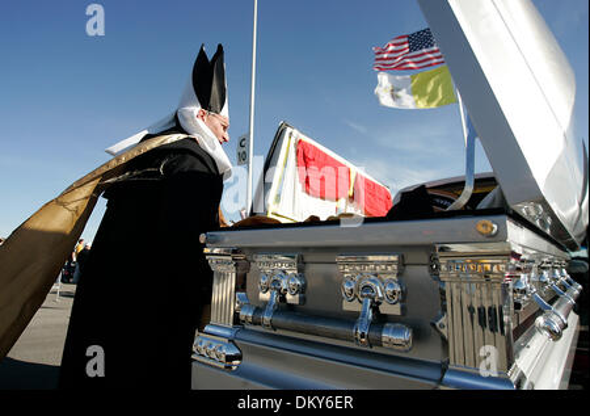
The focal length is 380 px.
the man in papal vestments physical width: 1.7ft
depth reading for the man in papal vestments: 5.4ft
